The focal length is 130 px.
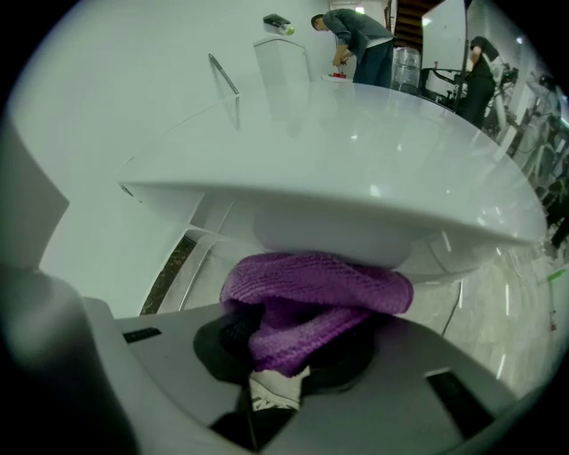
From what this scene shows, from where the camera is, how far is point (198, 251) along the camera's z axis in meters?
0.620

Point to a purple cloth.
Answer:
[311, 289]

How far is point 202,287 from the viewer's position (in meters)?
0.510

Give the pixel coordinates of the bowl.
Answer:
(338,234)

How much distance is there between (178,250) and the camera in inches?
22.03

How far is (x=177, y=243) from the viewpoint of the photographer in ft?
1.815

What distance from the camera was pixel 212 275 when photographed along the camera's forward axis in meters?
0.534
